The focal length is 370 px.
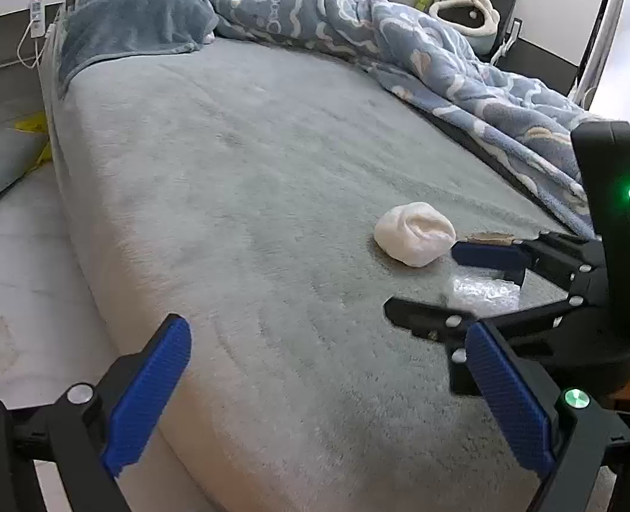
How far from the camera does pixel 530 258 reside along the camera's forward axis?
8.02 inches

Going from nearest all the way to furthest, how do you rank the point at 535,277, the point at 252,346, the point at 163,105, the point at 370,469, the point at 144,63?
the point at 370,469, the point at 252,346, the point at 535,277, the point at 163,105, the point at 144,63

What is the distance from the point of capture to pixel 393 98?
68.3cm

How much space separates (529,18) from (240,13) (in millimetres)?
1764

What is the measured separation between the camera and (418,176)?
0.44 m

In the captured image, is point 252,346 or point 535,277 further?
point 535,277

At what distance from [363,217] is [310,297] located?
0.12 m

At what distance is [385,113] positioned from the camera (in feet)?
1.96

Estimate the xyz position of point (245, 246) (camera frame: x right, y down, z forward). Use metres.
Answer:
(-0.058, -0.007, 0.298)

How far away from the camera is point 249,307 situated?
258 mm

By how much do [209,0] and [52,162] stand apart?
75.9 cm

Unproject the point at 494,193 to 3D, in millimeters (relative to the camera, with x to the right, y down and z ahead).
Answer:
(245, -81, 451)

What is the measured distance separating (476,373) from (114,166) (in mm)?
418

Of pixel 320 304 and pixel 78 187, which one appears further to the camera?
pixel 78 187

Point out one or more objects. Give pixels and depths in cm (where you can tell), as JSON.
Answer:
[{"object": "grey bed", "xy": [239, 194], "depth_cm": 34.5}, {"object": "blue patterned duvet", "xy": [417, 50], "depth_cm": 62.7}, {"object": "crumpled white wad", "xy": [415, 233], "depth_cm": 29.1}, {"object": "white dresser", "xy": [2, 22]}, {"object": "clear crumpled plastic wrap", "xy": [484, 289]}]

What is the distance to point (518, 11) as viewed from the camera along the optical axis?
1.53 m

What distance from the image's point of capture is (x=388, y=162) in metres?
0.45

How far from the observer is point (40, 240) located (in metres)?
0.77
